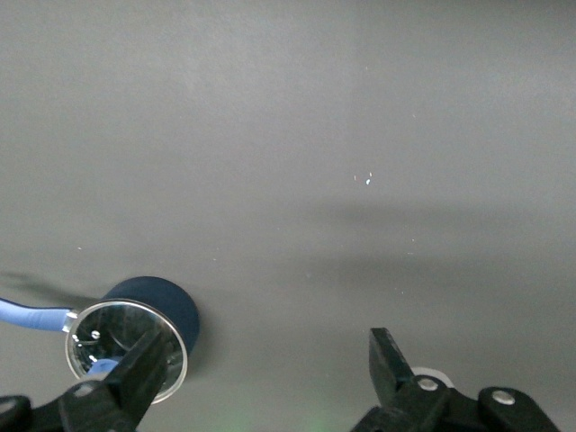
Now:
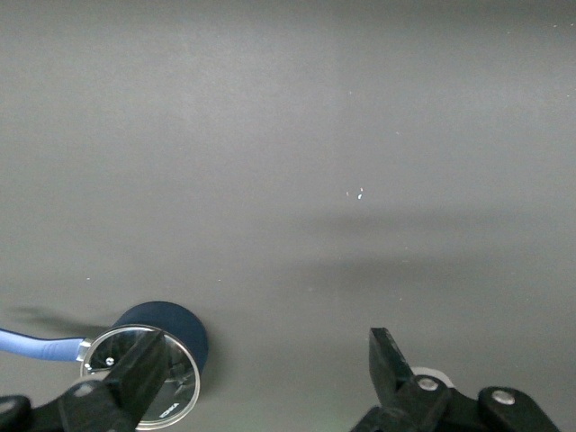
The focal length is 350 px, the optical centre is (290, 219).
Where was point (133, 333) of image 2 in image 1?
[122, 307]
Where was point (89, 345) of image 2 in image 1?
[75, 316]
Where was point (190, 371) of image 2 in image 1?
[178, 350]
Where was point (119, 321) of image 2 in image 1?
[108, 294]
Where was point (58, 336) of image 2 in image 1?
[44, 304]
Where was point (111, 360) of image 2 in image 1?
[97, 334]
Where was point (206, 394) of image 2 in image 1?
[194, 373]
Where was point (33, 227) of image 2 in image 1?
[24, 190]
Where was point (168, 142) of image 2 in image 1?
[168, 110]
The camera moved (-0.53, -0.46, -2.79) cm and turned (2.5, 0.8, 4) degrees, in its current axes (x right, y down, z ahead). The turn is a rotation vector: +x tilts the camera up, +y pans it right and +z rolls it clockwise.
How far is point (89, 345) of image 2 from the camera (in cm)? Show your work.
In image 1: (75, 316)
Lens distortion: small
Without the rotation = (75, 316) rotated by (-2.5, -0.8, -4) degrees = (73, 349)
Parallax in x = 73 - 89 = -16 px
Pixels from centre = 73 - 290 = -217 px
Depth = (focal length · move right - pixels from centre · move ahead) / parallax = (350 · (-0.53) - (-217) · (-2.79)) / (-16) = (-185.5 - 605.43) / (-16) = -790.93 / (-16) = 49.4 cm
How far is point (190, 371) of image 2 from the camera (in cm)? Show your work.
In image 1: (178, 350)
Lens distortion: small
Without the rotation = (178, 350) rotated by (-2.5, -0.8, -4) degrees = (181, 376)
Parallax in x = 181 - 190 = -9 px, too small to triangulate
Depth ≈ 50.9 cm
